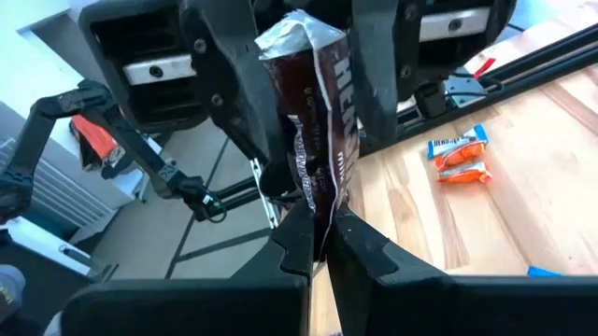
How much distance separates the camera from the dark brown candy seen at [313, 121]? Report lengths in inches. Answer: 3.0 inches.
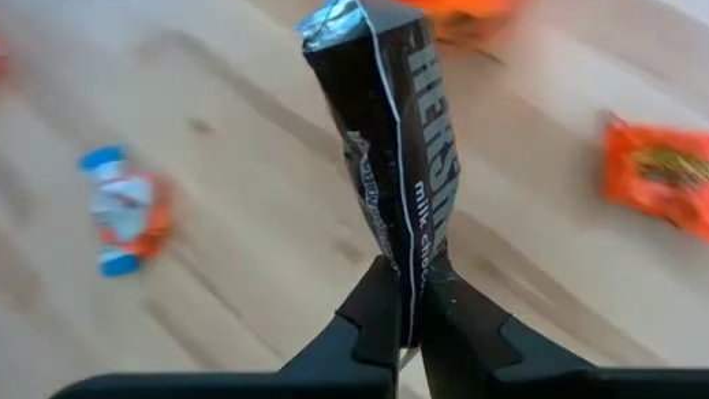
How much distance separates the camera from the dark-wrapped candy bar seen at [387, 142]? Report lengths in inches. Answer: 3.0 inches.
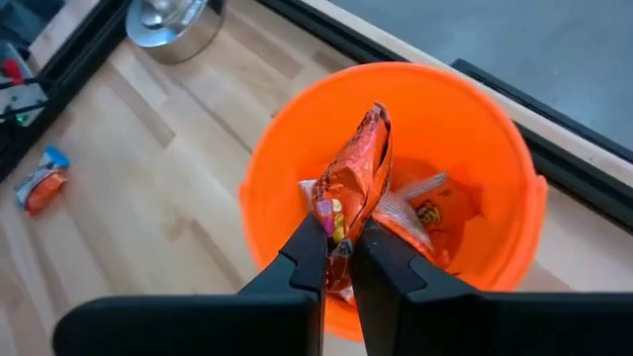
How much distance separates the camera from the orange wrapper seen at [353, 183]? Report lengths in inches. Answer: 3.7 inches.
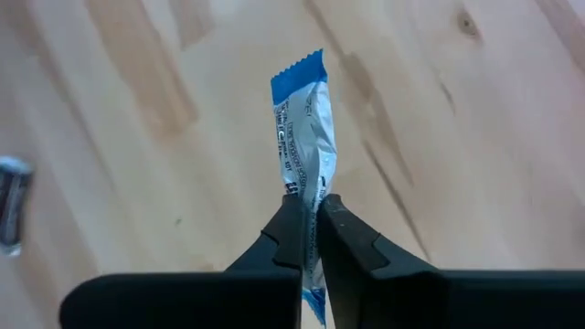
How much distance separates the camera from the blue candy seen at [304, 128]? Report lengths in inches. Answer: 4.2 inches.
